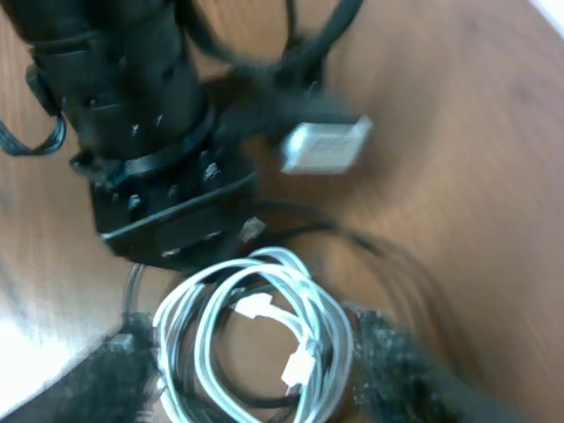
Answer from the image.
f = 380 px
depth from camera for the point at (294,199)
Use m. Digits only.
0.285

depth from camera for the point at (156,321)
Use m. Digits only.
0.234

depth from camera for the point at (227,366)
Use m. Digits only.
0.232

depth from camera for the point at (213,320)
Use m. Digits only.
0.238

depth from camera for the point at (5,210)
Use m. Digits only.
0.242

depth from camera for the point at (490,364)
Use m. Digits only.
0.265

